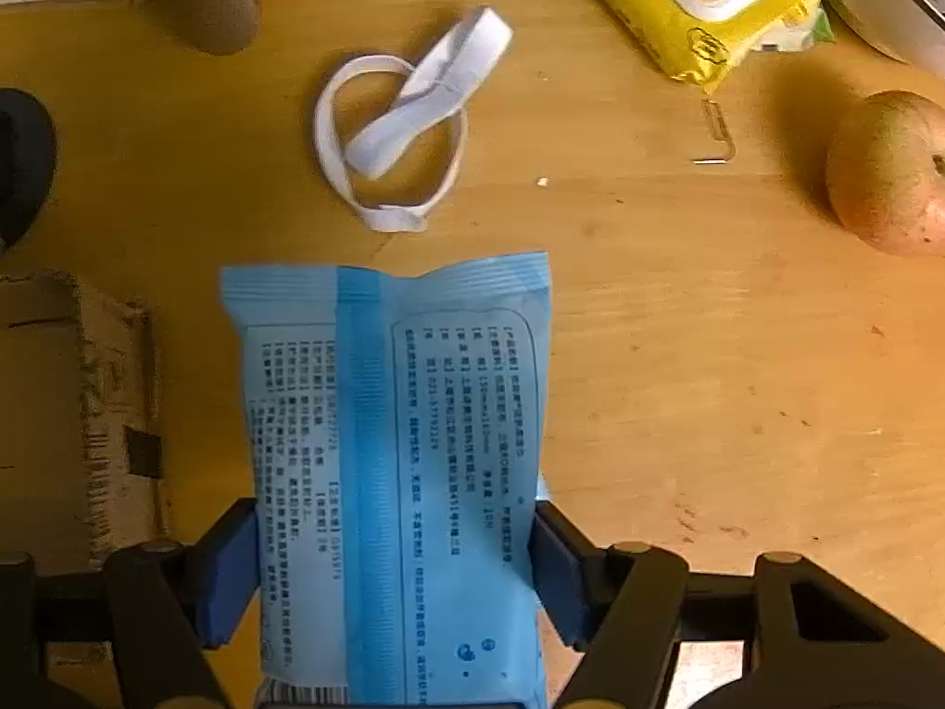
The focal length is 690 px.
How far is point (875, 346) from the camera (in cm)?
21.5
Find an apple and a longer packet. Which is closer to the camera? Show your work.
Apple: pixel (905, 178), depth: about 17.9 cm
Longer packet: pixel (391, 396), depth: about 12.4 cm
Comparison: 12.4 < 17.9
Closer: longer packet
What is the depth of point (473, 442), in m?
0.123
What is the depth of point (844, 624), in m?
0.068
